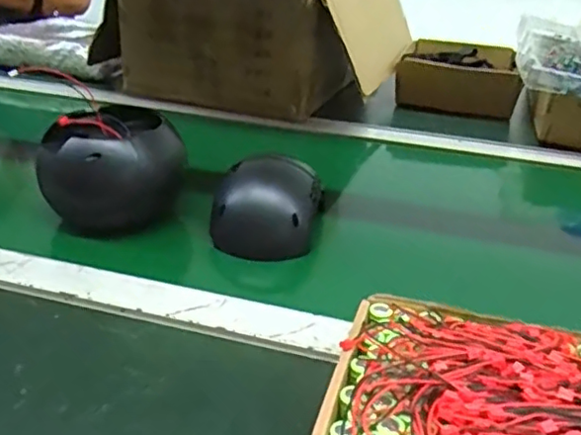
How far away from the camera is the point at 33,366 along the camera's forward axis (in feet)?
1.30

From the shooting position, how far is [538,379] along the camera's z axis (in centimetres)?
30.6

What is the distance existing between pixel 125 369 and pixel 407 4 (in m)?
2.31

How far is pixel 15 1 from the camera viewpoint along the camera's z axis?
50.73 inches

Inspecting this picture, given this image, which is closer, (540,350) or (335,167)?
(540,350)

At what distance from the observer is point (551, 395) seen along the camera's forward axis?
0.966 ft

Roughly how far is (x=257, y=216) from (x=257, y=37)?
37.6cm

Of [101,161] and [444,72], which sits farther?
[444,72]

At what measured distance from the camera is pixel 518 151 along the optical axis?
81.4 centimetres

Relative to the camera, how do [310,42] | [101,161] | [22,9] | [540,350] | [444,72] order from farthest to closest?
1. [22,9]
2. [444,72]
3. [310,42]
4. [101,161]
5. [540,350]

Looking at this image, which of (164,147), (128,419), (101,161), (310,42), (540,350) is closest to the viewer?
(540,350)

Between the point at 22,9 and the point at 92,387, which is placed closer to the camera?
the point at 92,387

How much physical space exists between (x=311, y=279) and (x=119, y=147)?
21.5cm

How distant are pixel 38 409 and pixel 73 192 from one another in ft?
0.73

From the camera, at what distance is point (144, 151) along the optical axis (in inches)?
20.65

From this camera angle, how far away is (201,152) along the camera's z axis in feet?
2.80

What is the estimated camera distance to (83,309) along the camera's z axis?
45.6cm

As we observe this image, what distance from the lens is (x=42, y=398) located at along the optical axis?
1.228 feet

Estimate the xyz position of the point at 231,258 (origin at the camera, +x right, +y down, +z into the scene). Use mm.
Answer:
(-54, 38, 567)

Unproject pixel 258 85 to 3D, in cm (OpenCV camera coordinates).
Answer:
(-4.4, -18.2, 84.8)

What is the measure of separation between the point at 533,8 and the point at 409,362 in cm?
224.2

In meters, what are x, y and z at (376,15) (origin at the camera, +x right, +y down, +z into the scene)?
(0.138, -0.323, 0.982)

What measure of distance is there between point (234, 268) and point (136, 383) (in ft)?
0.64
